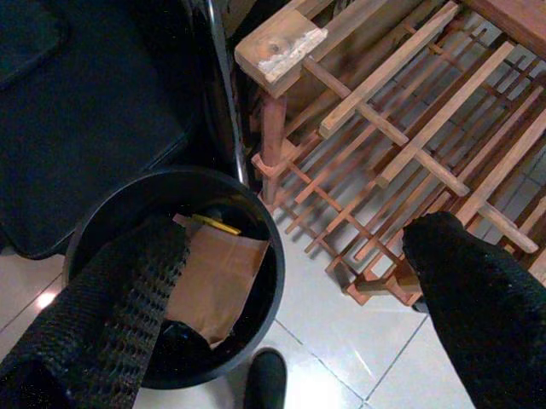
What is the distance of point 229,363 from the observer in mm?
381

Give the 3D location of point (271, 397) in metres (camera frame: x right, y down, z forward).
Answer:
(-0.003, 0.332, 0.580)

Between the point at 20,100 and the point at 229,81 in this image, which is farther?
the point at 20,100

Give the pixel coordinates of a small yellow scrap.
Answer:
(214, 225)

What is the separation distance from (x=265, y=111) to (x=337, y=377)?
51.5 centimetres

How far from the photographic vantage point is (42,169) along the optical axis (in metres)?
0.45

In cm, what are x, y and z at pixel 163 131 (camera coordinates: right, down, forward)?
(-15.0, -9.4, 47.1)

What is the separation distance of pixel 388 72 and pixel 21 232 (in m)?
0.45

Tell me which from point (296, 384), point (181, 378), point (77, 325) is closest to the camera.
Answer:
point (77, 325)

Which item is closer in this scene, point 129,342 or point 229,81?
point 129,342

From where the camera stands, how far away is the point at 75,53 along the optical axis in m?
0.50

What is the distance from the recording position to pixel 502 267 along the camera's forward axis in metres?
0.07

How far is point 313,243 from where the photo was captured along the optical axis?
62.3cm

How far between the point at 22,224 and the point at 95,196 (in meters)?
0.09

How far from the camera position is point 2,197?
1.444ft

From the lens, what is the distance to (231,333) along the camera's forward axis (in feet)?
1.45

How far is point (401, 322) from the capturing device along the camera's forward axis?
641mm

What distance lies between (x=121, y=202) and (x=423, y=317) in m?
0.56

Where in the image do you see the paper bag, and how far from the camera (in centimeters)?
(217,277), 47.2 centimeters
